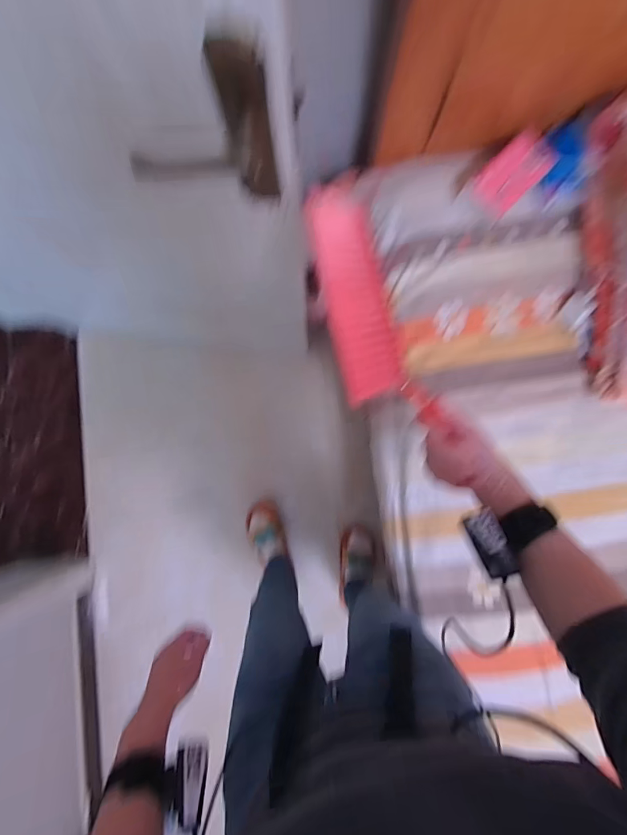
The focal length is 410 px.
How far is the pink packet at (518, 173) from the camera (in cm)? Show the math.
Edge pixels: (480, 202), (544, 143)
Physical size ≈ 16.9 cm
Size in pixels = √((544 - 480)² + (202 - 143)²) = 87 px
Distance = focal length · physical size / size in pixels = 410 · 16.9 / 87 = 79.6 cm
